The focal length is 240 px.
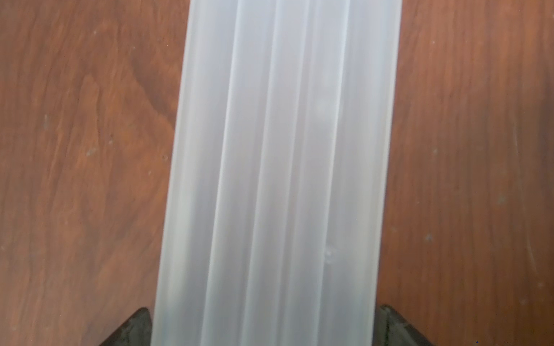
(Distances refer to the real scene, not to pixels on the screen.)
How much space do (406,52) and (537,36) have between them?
0.05 m

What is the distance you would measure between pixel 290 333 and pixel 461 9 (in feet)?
0.47

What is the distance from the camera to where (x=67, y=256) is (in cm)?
9.7

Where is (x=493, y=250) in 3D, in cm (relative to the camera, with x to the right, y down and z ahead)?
(8.5, 2.9, 9.9)

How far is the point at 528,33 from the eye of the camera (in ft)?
0.35

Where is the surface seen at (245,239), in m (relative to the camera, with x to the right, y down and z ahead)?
(-0.013, 0.025, 0.097)

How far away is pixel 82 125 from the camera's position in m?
0.10

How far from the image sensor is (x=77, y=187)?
10.0 centimetres

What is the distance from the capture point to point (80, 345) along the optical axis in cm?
9.3

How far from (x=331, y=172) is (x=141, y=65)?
93 millimetres

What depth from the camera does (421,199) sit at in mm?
100

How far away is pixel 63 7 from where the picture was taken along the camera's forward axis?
0.11 metres

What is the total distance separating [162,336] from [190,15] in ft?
0.42

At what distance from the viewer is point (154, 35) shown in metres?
0.11

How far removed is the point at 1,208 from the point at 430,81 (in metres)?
0.19

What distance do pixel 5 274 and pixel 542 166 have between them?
0.23 m

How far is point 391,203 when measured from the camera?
0.10m

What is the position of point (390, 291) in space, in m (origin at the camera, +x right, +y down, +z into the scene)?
(0.045, 0.044, 0.096)
